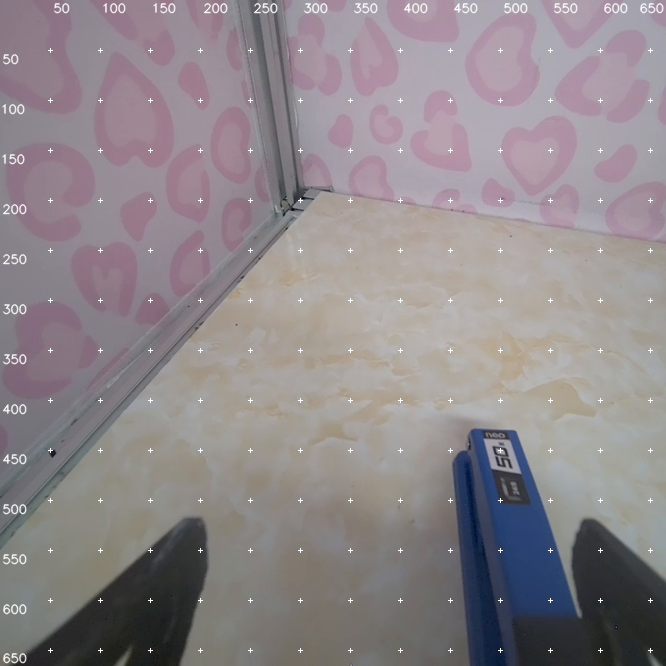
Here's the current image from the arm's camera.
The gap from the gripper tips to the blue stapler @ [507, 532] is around 0.077m.
